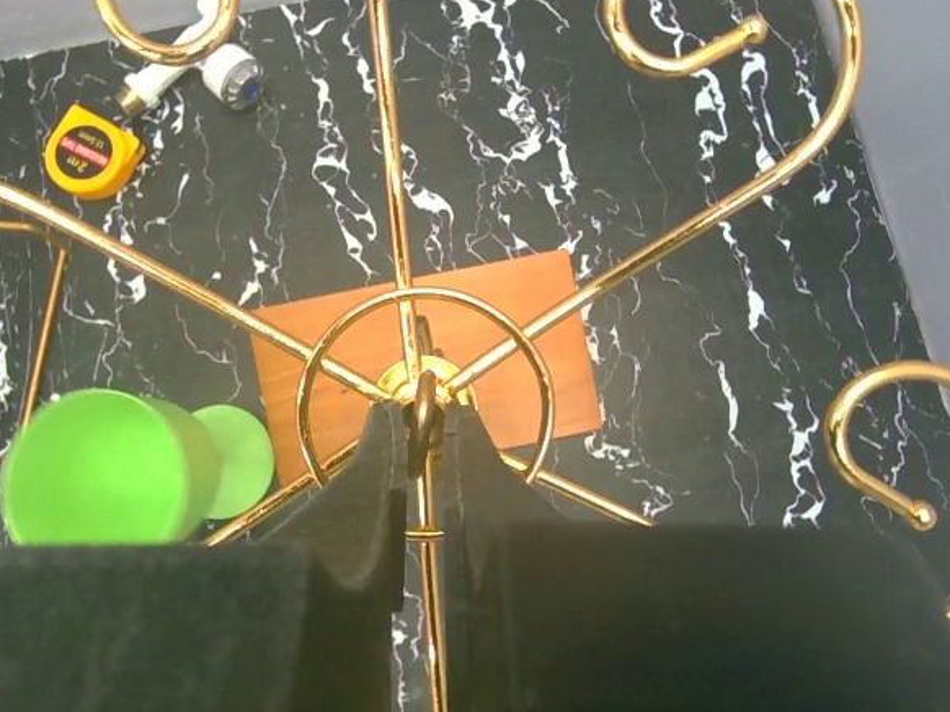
Operator: Is the tape measure near [95, 152]'s width under 7.8 cm? Reply YES or NO.
Robot: YES
Operator: How far apart, point to point, are the tape measure near [95, 152] and the wooden block near [523, 283]?
Robot: 31.1 cm
